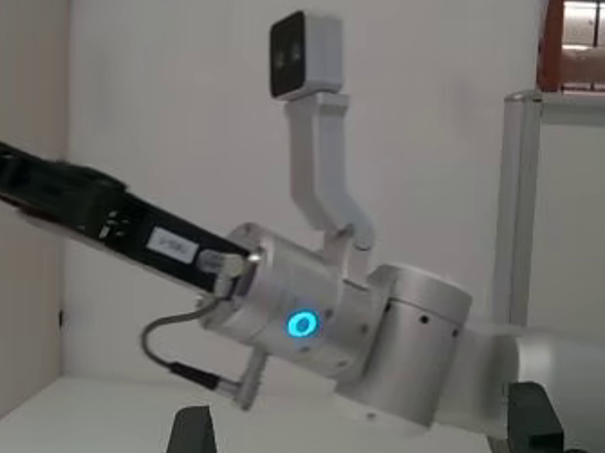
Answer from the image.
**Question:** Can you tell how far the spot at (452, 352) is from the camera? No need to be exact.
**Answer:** ~15 inches.

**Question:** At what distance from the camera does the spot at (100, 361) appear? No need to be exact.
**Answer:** ~34 inches.

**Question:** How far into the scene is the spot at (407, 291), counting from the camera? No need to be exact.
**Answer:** ~15 inches.

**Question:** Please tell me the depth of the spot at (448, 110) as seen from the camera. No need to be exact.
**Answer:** ~30 inches.

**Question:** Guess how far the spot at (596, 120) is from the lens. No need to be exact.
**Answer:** ~25 inches.

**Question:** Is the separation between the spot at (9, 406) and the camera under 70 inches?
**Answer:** Yes.

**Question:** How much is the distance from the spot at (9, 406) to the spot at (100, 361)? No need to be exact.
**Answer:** ~5 inches.

